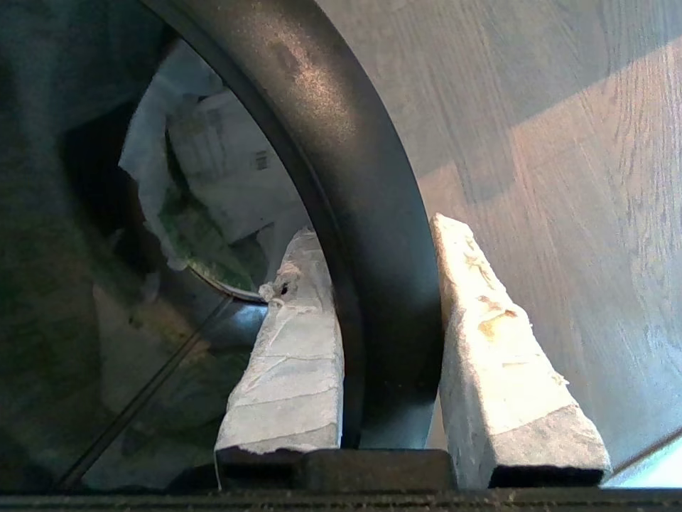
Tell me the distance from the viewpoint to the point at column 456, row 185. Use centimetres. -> About 73 cm.
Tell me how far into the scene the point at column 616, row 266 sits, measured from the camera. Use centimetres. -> Around 85 cm.
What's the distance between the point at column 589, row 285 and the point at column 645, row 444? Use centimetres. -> It's about 47 cm.
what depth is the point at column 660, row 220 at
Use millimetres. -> It's about 846 mm away.
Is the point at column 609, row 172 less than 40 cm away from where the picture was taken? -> no
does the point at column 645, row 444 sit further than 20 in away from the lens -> yes
